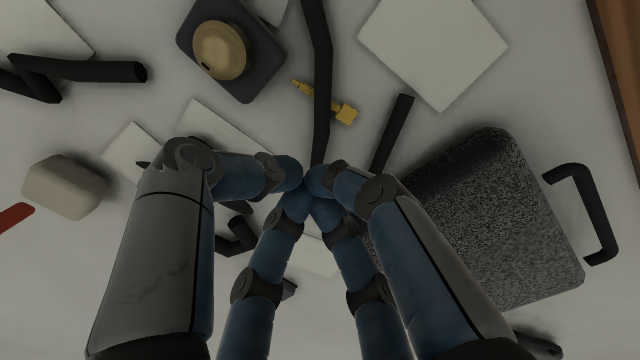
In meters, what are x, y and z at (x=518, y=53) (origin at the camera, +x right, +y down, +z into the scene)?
(0.172, -0.110, 0.203)

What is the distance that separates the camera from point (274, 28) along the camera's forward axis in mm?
197

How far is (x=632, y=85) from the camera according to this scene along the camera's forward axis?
20.8 cm

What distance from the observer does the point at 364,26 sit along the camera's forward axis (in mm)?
192

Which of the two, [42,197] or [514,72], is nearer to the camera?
[514,72]

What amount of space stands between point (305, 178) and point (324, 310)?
398mm

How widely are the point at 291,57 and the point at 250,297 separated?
0.633ft

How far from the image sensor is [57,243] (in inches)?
13.82

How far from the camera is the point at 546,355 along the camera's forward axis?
17.59 inches

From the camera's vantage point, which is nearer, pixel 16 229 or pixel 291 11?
pixel 291 11

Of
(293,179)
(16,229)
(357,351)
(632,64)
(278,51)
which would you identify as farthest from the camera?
(357,351)

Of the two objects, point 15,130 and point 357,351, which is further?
point 357,351

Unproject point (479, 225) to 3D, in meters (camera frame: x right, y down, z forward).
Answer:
(0.173, 0.049, 0.253)

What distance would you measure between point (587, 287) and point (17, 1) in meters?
0.778

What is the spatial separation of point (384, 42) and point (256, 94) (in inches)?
4.60

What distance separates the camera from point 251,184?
0.086m

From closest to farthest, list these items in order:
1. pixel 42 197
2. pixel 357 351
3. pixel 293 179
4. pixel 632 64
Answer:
pixel 293 179, pixel 632 64, pixel 42 197, pixel 357 351

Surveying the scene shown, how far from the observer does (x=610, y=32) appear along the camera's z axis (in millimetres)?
187

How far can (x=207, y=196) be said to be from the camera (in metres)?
0.063

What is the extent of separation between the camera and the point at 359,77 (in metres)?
0.216

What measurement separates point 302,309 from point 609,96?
49.5cm

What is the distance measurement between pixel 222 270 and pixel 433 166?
0.347m

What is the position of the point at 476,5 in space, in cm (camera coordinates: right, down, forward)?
(12.4, -13.9, 18.6)
